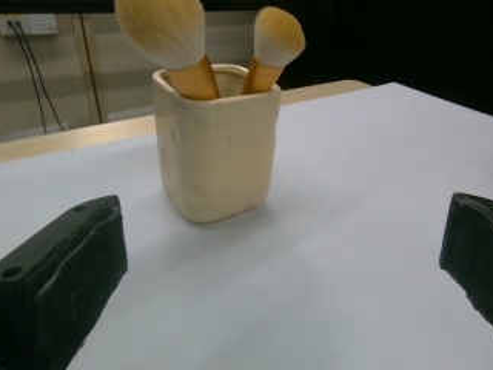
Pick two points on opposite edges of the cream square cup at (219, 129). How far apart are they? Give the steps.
Physical span ≈ 13.0 cm
Opposite edges: (214, 65), (226, 216)
Span in pixels = sqrt((226 - 214)^2 + (216 - 65)^2) = 151 px
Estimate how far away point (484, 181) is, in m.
0.376
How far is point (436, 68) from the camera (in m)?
1.110
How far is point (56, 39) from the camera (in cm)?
119.7
